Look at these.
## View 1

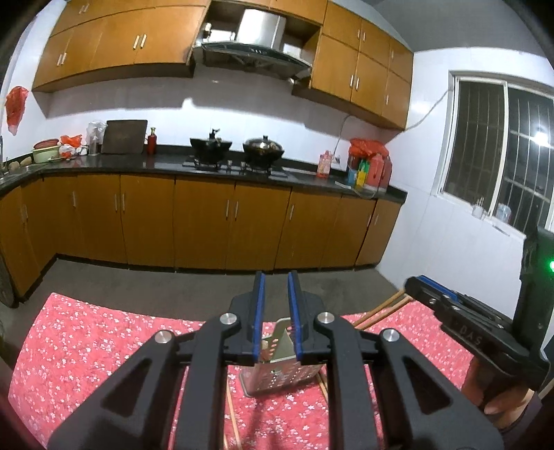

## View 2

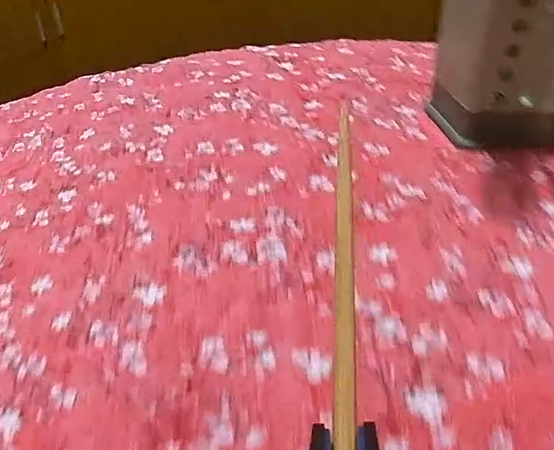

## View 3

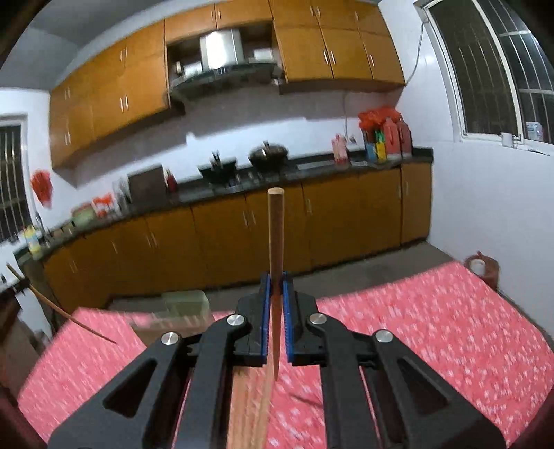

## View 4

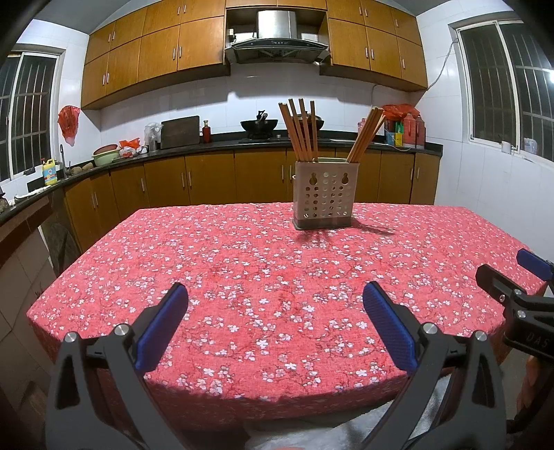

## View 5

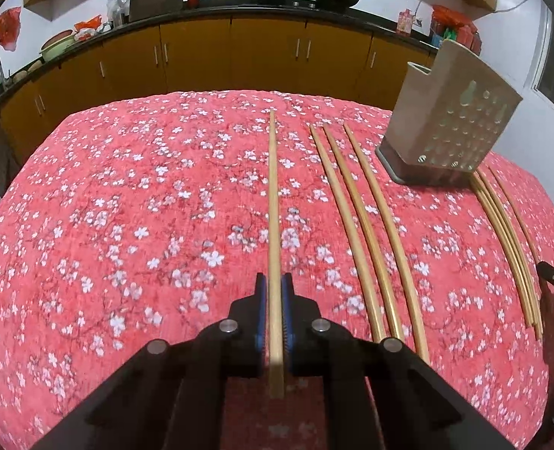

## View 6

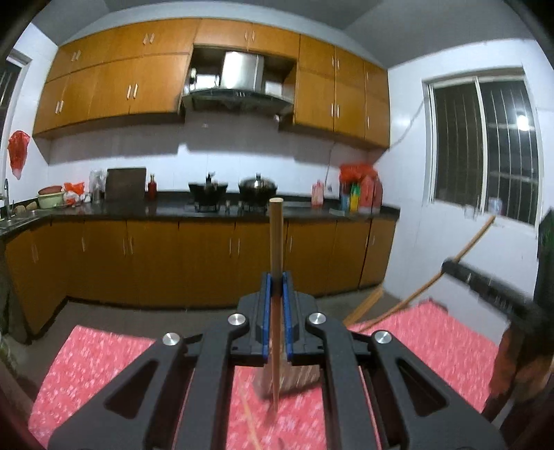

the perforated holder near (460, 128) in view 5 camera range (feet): 0.5
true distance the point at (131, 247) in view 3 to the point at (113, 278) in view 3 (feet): 1.5
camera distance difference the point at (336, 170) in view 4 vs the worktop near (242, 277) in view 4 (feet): 0.3
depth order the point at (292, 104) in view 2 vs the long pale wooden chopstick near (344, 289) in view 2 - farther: point at (292, 104) in view 2
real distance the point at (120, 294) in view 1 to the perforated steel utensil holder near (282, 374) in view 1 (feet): 4.4
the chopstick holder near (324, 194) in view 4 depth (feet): 1.4
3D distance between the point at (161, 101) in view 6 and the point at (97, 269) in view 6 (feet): 4.4
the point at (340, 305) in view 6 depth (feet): 5.7
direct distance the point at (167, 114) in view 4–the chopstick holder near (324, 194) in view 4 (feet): 6.9
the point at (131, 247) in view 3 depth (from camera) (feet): 4.6
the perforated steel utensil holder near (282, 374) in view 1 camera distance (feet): 0.8
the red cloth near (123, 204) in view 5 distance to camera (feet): 0.5
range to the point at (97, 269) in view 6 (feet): 3.7
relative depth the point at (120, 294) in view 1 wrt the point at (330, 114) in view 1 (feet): -2.5
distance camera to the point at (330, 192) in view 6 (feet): 7.3
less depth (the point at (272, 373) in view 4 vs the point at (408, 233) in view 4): point at (272, 373) in view 4
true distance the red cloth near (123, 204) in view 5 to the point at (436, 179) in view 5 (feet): 1.0
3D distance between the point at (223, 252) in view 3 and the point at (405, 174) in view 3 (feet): 5.0
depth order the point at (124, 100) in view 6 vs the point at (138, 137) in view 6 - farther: point at (138, 137) in view 6
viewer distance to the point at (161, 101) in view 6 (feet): 4.0
